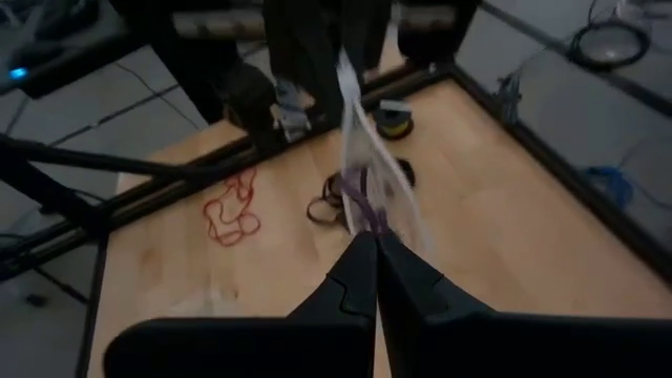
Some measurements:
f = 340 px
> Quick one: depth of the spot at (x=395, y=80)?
around 0.670m
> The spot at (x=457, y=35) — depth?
around 0.223m
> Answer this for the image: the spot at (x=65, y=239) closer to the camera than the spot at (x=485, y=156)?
no
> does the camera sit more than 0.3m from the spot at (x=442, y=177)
yes
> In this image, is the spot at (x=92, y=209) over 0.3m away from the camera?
yes
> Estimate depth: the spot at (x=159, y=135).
around 2.172m
